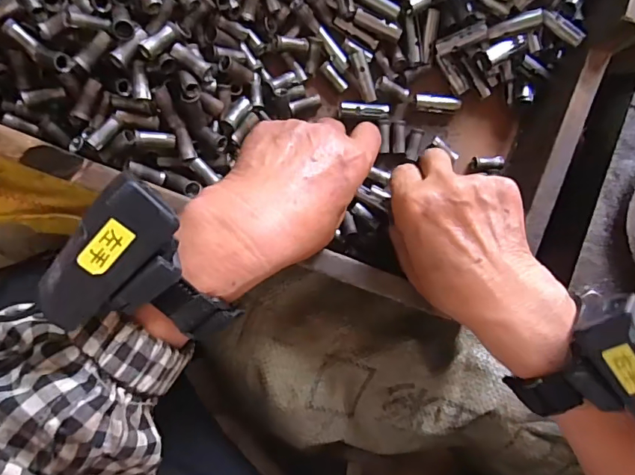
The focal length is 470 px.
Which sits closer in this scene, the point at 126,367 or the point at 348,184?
the point at 126,367

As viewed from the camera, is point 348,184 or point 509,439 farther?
point 509,439

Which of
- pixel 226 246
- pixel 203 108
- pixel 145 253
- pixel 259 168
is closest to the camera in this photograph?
pixel 145 253

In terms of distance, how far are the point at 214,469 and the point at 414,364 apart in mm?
184

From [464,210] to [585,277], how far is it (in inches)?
6.03

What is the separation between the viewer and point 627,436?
242mm

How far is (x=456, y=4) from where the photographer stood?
34.3 centimetres

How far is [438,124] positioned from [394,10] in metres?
0.09

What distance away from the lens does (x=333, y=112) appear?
0.36m

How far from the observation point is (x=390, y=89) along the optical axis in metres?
0.35

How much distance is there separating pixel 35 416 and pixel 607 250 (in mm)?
388

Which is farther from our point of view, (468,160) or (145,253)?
(468,160)

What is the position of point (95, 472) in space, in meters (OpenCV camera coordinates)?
(-0.119, 0.127, 0.253)

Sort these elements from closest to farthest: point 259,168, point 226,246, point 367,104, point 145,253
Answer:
point 145,253
point 226,246
point 259,168
point 367,104

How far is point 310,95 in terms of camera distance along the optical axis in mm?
357

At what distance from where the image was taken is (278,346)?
1.169 feet

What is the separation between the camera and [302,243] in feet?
0.86

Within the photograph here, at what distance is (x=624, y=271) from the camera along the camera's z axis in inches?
13.73

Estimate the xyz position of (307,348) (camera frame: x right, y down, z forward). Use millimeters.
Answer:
(-8, 86, 361)

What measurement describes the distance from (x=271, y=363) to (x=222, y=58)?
0.723 ft

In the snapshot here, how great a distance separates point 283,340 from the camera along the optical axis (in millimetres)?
357

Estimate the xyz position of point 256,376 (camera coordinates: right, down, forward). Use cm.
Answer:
(-4.7, 10.8, 36.0)

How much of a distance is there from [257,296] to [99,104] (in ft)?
0.55
